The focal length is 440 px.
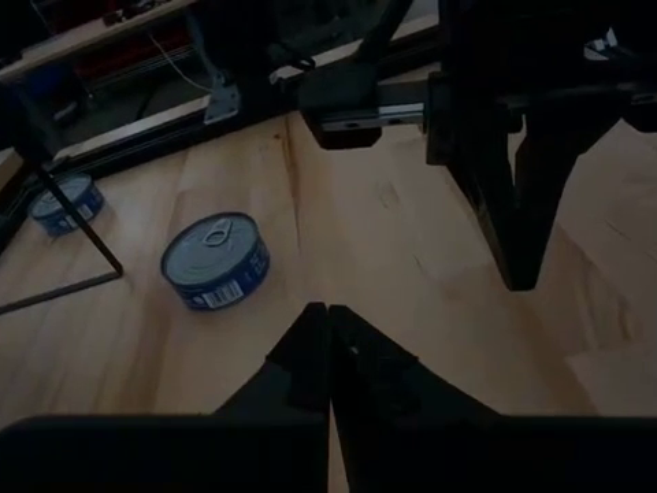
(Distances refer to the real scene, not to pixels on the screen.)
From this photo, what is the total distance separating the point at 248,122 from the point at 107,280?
0.29 meters

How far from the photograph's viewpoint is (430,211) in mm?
363

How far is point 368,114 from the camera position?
8.25 inches

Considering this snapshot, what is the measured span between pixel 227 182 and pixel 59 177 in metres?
0.30

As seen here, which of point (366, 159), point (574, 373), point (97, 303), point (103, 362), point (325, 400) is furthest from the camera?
point (366, 159)

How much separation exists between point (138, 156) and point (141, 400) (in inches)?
16.01

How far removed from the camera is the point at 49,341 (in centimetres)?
37.1

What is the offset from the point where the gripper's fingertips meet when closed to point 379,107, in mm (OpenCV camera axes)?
(22, -85, 100)

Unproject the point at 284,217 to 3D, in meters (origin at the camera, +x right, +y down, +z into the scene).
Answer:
(-0.042, -0.027, 0.412)

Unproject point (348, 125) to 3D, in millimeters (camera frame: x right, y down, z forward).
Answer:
(9, -59, 218)

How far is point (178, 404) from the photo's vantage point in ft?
0.94

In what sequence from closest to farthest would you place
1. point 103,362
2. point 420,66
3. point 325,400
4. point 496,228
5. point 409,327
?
point 325,400 → point 496,228 → point 409,327 → point 103,362 → point 420,66

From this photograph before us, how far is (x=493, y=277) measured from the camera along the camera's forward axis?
0.30 metres

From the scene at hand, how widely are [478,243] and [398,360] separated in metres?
0.27

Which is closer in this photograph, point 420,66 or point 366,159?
point 366,159

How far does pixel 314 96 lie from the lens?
19.8 cm

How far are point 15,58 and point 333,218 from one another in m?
3.22

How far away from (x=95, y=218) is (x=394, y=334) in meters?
0.41

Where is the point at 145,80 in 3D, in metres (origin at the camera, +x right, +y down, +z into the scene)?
(-1.427, -1.297, 3.347)

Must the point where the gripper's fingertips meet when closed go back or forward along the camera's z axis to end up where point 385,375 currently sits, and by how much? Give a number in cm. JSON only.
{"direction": "back", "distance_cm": 4.0}

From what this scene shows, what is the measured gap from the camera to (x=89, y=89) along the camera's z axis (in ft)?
11.05

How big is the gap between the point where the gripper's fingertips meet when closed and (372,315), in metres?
0.19

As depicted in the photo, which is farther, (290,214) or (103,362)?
(290,214)

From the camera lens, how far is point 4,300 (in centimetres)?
43.8

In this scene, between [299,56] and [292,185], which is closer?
[292,185]

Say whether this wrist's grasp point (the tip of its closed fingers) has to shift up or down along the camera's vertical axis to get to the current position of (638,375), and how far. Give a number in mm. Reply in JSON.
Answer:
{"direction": "down", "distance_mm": 44}

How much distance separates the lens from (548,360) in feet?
0.81
